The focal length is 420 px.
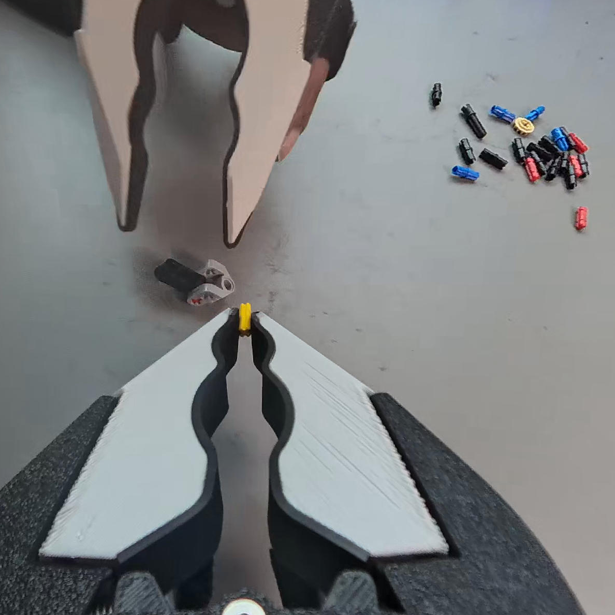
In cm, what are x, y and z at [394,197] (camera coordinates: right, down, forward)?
(4.4, -5.8, 24.7)

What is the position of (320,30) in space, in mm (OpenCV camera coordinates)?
(2, -87, 147)

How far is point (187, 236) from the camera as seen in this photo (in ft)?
0.646

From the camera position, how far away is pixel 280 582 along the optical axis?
138mm

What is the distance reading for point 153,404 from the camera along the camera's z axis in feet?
0.286

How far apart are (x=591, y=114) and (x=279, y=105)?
281mm

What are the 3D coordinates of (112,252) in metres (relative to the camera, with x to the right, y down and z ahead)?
(-0.089, -0.024, 0.181)

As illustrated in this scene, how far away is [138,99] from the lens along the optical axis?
5.91 inches

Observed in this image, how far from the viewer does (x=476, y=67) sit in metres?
0.328

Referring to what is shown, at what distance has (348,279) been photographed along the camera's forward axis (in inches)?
8.32

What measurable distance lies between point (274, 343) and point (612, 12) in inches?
18.35

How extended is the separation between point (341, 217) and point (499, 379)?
11.1 cm

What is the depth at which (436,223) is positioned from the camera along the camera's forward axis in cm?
24.6

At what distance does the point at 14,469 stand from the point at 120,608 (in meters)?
0.114

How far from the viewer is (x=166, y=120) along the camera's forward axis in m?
0.228

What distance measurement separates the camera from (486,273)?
23.8 centimetres
